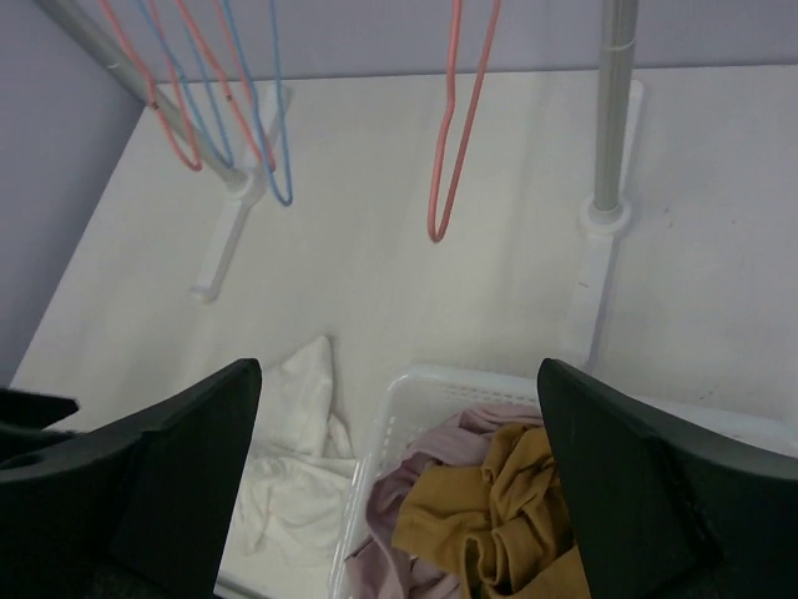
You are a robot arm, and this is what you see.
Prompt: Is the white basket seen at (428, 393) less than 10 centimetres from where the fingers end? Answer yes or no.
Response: No

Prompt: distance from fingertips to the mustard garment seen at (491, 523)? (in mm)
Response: Around 280 millimetres to the mustard garment seen at (491, 523).

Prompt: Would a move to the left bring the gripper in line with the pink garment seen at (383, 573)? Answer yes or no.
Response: Yes

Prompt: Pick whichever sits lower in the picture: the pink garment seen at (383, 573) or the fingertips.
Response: In the picture, the pink garment seen at (383, 573) appears lower than the fingertips.

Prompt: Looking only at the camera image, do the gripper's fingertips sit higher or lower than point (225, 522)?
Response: In the camera image, the gripper's fingertips appear higher than point (225, 522).

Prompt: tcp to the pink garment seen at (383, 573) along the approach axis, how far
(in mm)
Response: I'd say 7 millimetres.

